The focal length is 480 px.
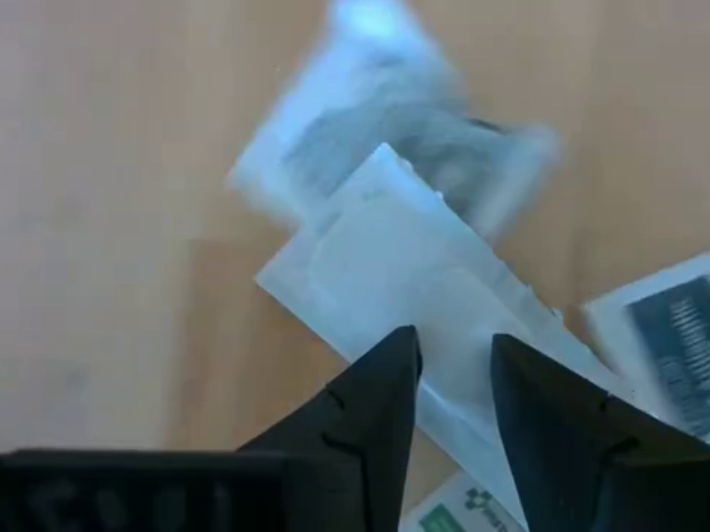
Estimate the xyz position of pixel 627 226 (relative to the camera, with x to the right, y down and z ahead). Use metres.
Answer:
(0.063, -0.009, 0.105)

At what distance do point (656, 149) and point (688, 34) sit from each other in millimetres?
29

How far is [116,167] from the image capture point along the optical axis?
107 mm

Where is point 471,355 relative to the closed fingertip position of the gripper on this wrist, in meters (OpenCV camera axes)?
(0.004, -0.001, -0.006)

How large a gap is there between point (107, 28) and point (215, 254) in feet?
0.175

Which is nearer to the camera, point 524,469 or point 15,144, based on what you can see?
point 524,469

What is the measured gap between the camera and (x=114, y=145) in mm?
107

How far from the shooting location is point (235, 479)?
1.44 inches

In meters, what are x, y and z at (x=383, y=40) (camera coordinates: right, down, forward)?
(0.007, -0.049, 0.105)

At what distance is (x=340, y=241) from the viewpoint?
103 mm

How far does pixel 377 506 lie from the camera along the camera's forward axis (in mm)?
78

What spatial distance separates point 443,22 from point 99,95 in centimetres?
7.6

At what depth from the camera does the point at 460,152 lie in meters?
0.104

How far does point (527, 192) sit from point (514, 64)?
1.16 inches

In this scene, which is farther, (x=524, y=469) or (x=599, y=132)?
(x=599, y=132)

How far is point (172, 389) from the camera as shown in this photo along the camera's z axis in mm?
107

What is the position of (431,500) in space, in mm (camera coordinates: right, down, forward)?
(17, 52, 105)

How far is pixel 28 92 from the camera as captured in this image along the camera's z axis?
10.7 centimetres

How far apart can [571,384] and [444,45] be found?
0.077 m

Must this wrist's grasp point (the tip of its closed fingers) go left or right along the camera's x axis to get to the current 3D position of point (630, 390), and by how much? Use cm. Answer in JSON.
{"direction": "right", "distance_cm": 4.2}

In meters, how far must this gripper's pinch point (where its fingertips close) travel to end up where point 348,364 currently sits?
0.022

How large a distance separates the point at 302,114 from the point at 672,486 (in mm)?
93

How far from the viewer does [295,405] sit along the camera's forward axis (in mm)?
106

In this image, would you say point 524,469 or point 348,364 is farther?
point 348,364
